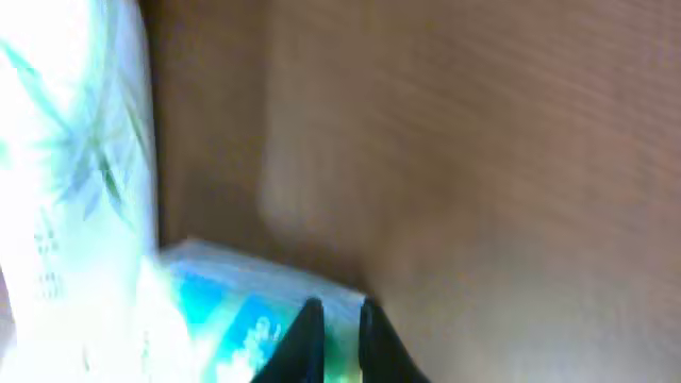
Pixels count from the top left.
fingertip-to-tube near <73, 192> lateral offset (centimeters) = left by 7.5
fingers to the tube near <73, 192> forward along the approach axis (centimeters) = 1.7
Up/down (gripper camera) from the gripper's centerline to the tube near <73, 192> = up
